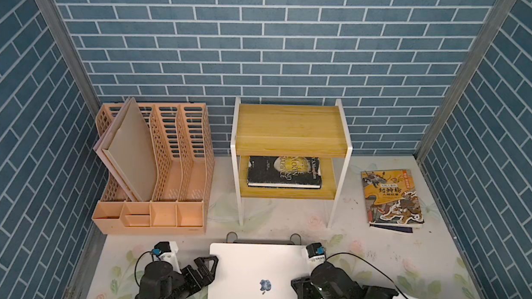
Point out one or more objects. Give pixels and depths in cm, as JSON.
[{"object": "colourful illustrated children's book", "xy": [391, 198], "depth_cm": 108.6}, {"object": "white metal wooden shelf rack", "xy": [258, 130], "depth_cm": 83.6}, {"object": "black Moon and Sixpence book", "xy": [284, 172], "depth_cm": 94.1}, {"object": "beige file folder", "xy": [131, 152], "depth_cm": 101.2}]
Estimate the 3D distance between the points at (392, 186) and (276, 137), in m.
0.539
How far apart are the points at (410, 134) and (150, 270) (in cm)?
102.9
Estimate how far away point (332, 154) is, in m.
0.778
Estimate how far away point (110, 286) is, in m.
0.905
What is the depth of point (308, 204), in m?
1.091
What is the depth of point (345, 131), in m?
0.795
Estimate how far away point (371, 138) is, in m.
1.221
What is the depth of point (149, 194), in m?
1.015
